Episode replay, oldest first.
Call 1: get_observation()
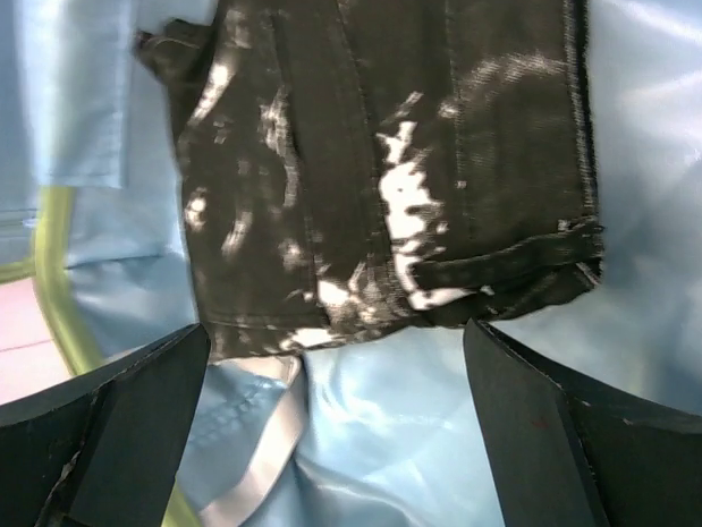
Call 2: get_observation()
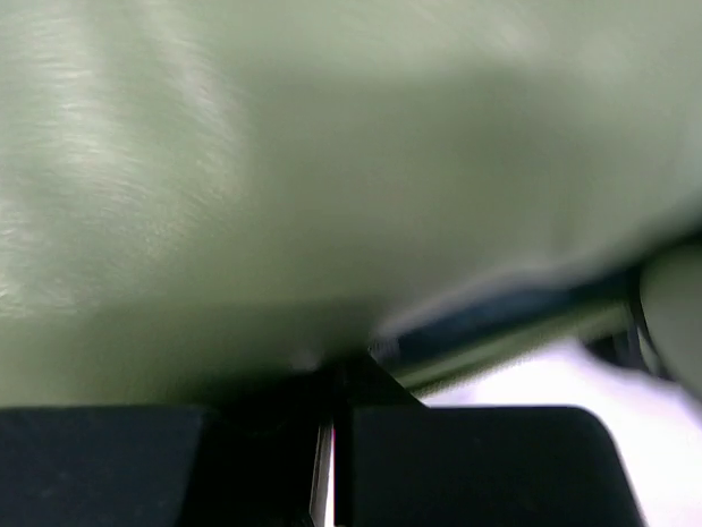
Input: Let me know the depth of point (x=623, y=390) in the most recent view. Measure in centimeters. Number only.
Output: 21.6
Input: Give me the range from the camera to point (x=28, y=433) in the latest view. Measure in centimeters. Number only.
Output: 3.2
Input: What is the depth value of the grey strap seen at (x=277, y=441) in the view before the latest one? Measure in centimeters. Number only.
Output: 30.6
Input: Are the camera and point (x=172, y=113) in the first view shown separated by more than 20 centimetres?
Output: Yep
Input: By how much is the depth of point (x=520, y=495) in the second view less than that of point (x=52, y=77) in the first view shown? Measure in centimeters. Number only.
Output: 29.1
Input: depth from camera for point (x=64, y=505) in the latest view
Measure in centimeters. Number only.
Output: 2.9
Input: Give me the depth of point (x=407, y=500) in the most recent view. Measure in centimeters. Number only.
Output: 2.9
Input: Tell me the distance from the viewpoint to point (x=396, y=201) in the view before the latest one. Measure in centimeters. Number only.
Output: 19.4
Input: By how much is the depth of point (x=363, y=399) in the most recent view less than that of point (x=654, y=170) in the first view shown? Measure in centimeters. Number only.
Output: 10.5
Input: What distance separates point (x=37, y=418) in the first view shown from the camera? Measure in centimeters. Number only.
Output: 6.9
